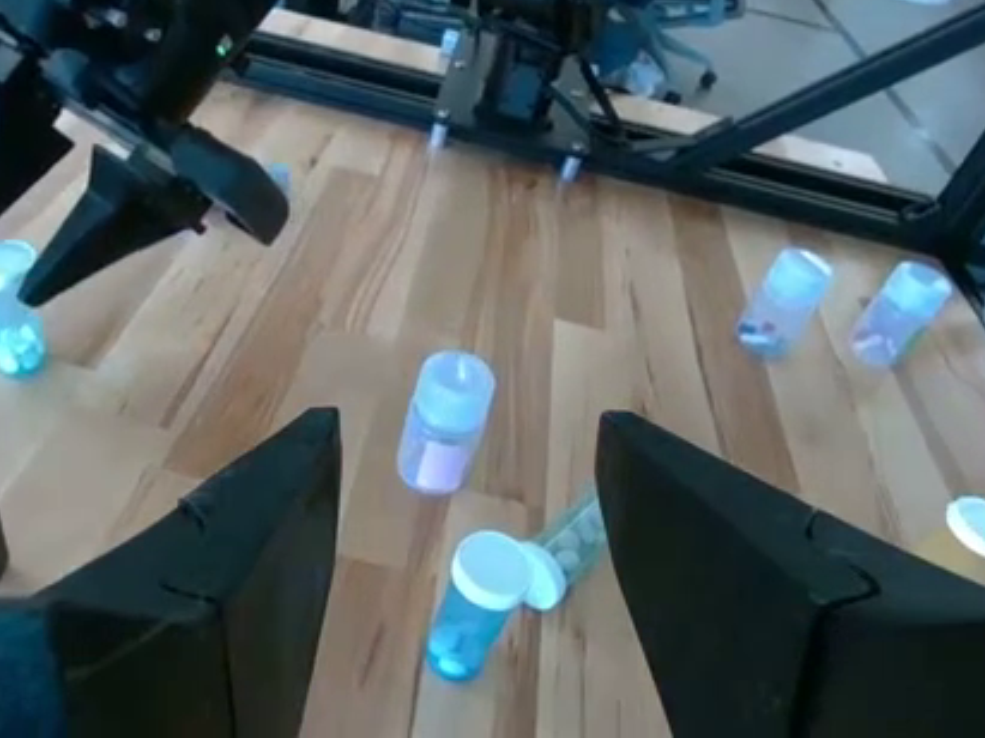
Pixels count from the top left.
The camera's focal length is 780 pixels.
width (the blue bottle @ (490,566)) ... 0.02 m.
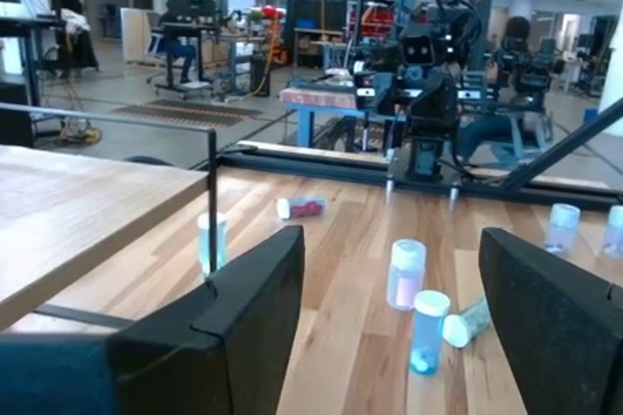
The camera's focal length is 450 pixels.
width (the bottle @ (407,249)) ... 0.03 m.
